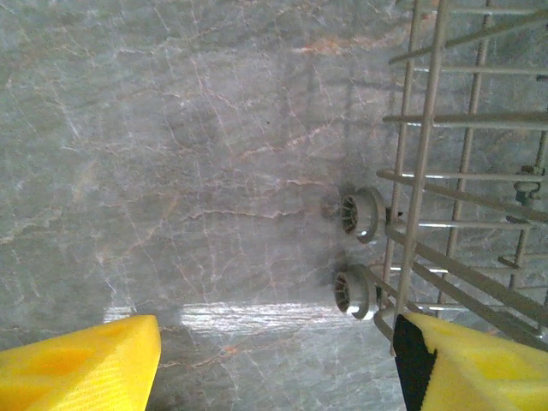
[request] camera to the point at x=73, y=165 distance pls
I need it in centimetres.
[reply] 18.7
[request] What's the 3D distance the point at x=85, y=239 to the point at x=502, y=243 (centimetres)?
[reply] 30.3
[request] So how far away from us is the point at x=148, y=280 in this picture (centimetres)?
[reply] 21.1
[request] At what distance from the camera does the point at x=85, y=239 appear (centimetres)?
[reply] 19.7
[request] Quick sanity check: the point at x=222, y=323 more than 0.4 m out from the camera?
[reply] no
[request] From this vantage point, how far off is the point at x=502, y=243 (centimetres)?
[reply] 26.7
